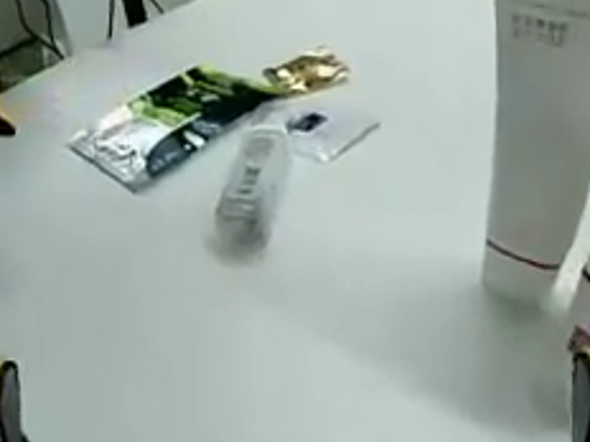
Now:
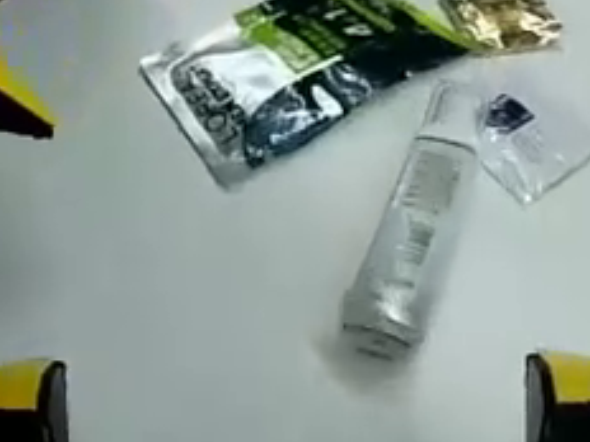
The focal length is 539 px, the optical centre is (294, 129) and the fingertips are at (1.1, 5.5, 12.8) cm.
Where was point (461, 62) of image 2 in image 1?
[277, 101]
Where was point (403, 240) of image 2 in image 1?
[242, 175]
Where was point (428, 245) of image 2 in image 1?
[258, 175]
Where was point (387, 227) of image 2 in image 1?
[233, 175]
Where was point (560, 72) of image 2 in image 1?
[346, 94]
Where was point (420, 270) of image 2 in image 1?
[255, 187]
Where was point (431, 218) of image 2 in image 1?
[258, 163]
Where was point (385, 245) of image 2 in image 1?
[232, 183]
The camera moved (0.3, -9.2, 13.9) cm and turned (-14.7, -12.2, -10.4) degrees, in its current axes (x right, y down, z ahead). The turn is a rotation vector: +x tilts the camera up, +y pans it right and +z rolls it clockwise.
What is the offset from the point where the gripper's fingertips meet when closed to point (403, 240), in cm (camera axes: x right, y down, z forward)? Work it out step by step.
Match in image 1: (242, 175)
Lens distortion: small
Corrected for the turn = (242, 175) rotated by (14.7, 12.2, 10.4) degrees = (362, 36)
Parallax in y = 36 − 240 = -204 px
Pixels from centre = 36 − 129 = -93 px
Depth = (focal length × move down − pixels from centre × move ahead) ÷ parallax = (539 × (-9.2) − (-93) × 13.9) ÷ (-204) = (-4958.8 − (-1292.7)) ÷ (-204) = -3666.1 ÷ (-204) = 18.0 cm
Right of the camera = (x − centre x) × depth ÷ focal length = (403 − 294) × 18.0 ÷ 539 = 3.6 cm
Down from the camera = (y − centre y) × depth ÷ focal length = (240 − 129) × 18.0 ÷ 539 = 3.7 cm
From the fingertips = (right, down, depth) − fingertips = (3.6, 3.7, 18.0) − (1.1, 5.5, 12.8) = (2.5, -1.8, 5.2) cm
Between the fingers? no
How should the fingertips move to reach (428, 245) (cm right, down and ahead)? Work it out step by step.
Match in image 1: (258, 175)
Lens distortion: small
Corrected for the turn = (258, 175) rotated by (14.7, 12.2, 10.4) degrees = (379, 39)
Parallax in y = 39 − 245 = -206 px
Pixels from centre = 39 − 129 = -90 px
Depth = (focal length × move down − pixels from centre × move ahead) ÷ parallax = (539 × (-9.2) − (-90) × 13.9) ÷ (-206) = (-4958.8 − (-1251)) ÷ (-206) = -3707.8 ÷ (-206) = 18.0 cm
Right of the camera ≈ 4.6 cm
Down from the camera ≈ 4.0 cm
From the fingertips = (right, down, depth) − fingertips = (4.6, 4.0, 18.0) − (1.1, 5.5, 12.8) = (3.5, -1.5, 5.2) cm
Between the fingers? no
